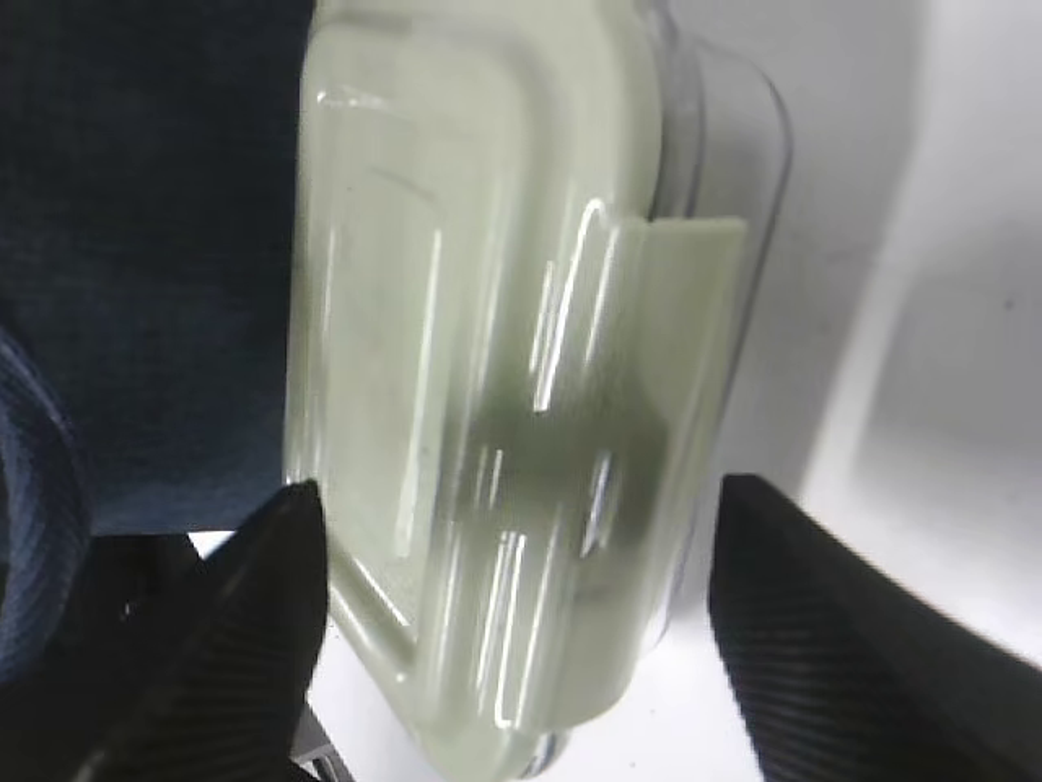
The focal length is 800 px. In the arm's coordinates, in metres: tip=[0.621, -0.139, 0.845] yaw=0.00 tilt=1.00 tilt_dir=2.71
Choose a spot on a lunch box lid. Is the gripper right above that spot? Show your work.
Lunch box lid: pixel (490, 409)
Where the gripper would land: (550, 521)
Error right in the picture ≈ -0.009 m
Error up in the picture ≈ 0.018 m
Picture right, in the arm's axes = (cos(yaw), sin(yaw)) = (cos(0.00), sin(0.00)) = (1.000, 0.000)
Picture up, in the arm's axes = (-sin(yaw), cos(yaw)) = (0.000, 1.000)
Move = error right × picture right + error up × picture up = -0.009 × (1.000, 0.000) + 0.018 × (0.000, 1.000) = (-0.009, 0.018) m
Goal = tip + move = (0.621, -0.139) + (-0.009, 0.018) = (0.612, -0.121) m
Distance to move = √((-0.009)² + 0.018²) = 0.02012 m
Lined up (within 0.02 m)? 0.02012 ≥ 0.02, so no
